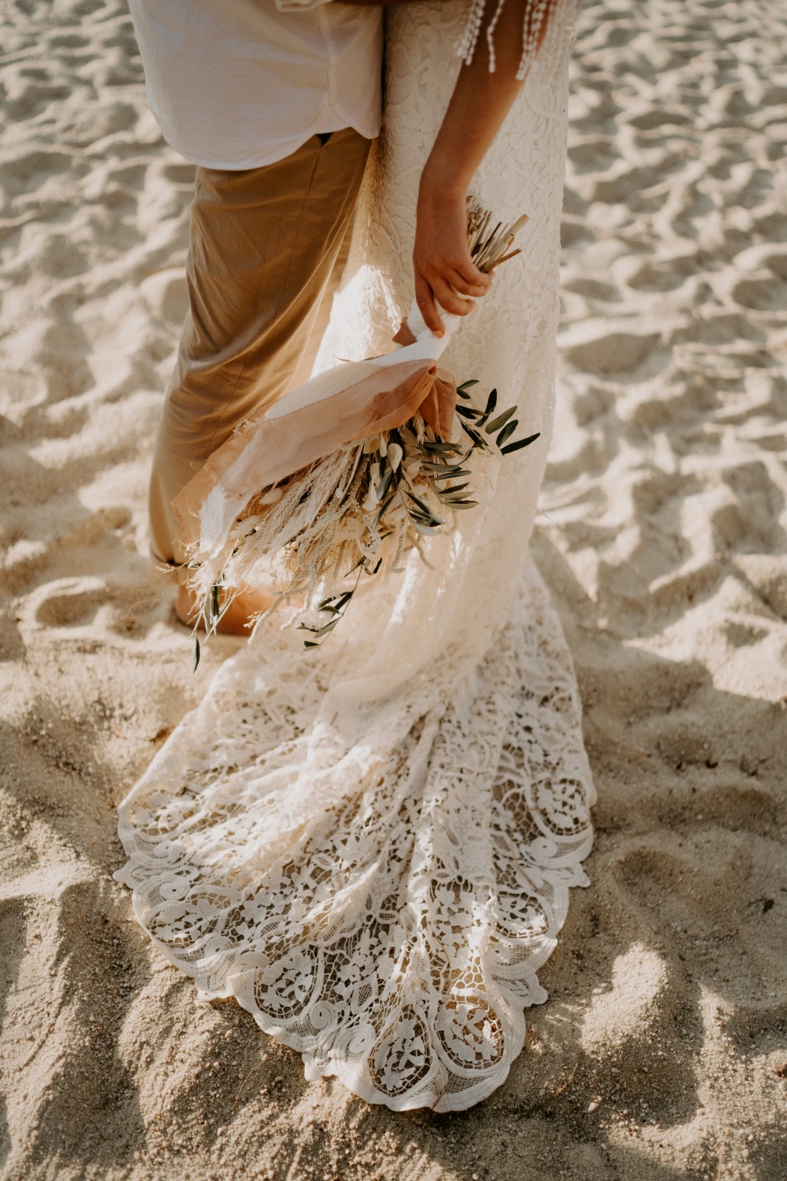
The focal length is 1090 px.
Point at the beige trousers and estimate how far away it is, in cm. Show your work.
Location: (253, 305)
Opposite edges: (153, 556), (334, 131)
Span in pixels = sqrt((334 - 153)**2 + (556 - 131)**2) = 462 px
Real span ~ 72.0 cm
Distance from the camera = focal length * real span / span in pixels = 1090 * 72.0 / 462 = 169.9 cm
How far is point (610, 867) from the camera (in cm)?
190.4
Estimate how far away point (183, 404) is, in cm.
186.0
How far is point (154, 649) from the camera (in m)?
2.19
